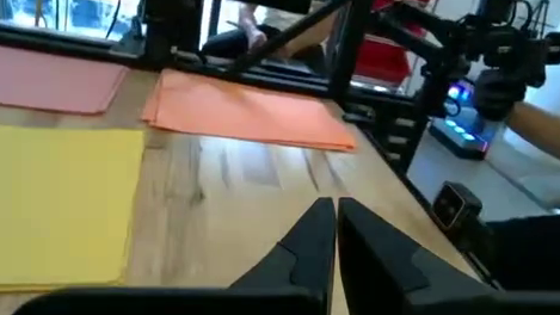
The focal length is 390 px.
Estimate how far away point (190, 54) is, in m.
0.748
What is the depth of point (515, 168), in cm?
298.3
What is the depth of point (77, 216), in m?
0.347
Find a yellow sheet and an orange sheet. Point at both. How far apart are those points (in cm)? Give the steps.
Yellow sheet: pixel (26, 189), depth ≈ 36.0 cm
Orange sheet: pixel (198, 104), depth ≈ 63.8 cm
Offset across the image ≈ 14.3 cm
Depth offset = 63.8 - 36.0 = 27.8 cm
Total distance = √(offset across the image² + depth offset²) = √(14.3² + 27.8²) = 31.3 cm
